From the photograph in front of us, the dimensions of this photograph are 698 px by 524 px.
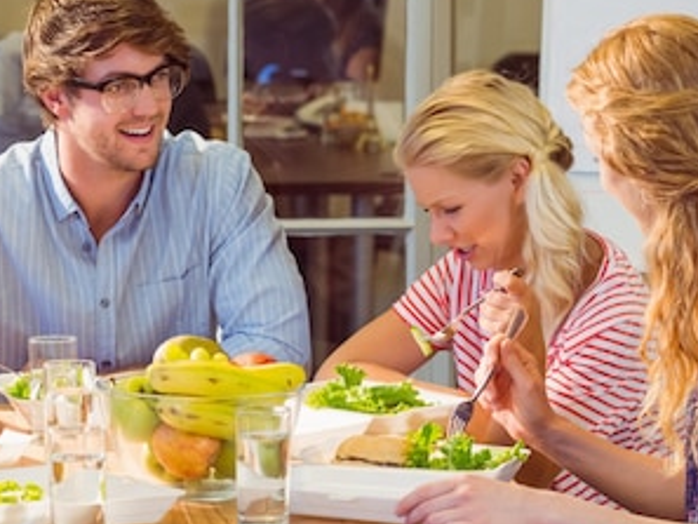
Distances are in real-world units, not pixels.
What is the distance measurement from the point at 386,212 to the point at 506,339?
81.2 inches

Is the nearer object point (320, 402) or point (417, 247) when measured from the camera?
point (320, 402)

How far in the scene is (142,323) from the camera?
3.28m

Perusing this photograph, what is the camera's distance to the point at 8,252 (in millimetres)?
3249

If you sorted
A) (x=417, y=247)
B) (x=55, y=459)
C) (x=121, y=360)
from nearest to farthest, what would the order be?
(x=55, y=459) < (x=121, y=360) < (x=417, y=247)

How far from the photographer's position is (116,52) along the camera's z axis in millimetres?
3115

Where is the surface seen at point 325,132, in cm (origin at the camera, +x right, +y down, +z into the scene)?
(-5, -28, 452)

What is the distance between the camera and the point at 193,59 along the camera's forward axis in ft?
14.6

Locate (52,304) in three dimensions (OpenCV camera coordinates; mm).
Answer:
(-466, 67, 3237)

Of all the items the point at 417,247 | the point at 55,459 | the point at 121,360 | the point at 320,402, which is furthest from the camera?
the point at 417,247

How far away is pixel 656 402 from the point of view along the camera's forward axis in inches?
104

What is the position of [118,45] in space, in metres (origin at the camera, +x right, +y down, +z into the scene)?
(-0.35, -0.33, 3.11)

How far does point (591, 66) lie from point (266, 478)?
0.59m

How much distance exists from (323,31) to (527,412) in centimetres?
208

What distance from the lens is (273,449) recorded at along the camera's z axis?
213cm

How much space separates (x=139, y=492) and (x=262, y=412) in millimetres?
180

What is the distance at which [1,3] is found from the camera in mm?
4383

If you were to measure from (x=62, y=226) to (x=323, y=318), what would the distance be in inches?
55.4

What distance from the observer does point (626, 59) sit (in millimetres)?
2268

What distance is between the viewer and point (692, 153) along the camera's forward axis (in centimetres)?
222

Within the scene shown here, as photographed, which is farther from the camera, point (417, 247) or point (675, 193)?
point (417, 247)

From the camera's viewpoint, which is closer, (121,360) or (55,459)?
(55,459)

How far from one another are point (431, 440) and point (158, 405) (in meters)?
0.32
